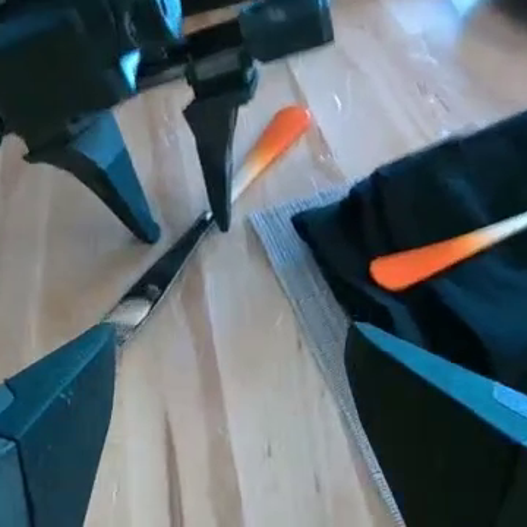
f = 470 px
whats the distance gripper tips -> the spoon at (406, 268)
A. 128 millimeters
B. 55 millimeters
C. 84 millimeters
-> A
